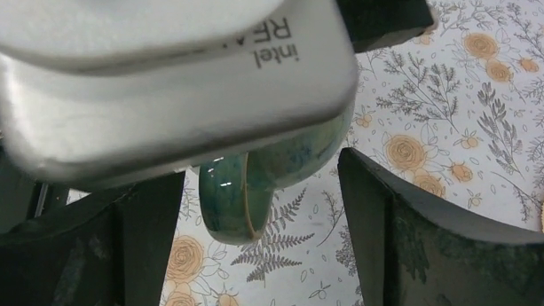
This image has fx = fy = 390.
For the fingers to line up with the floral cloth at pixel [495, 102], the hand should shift 25.3 cm to the right.
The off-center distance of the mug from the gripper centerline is 0.7 cm to the left.
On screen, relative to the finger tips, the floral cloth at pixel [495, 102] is higher.
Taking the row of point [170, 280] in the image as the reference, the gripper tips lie above it.
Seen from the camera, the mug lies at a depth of 14.6 cm.
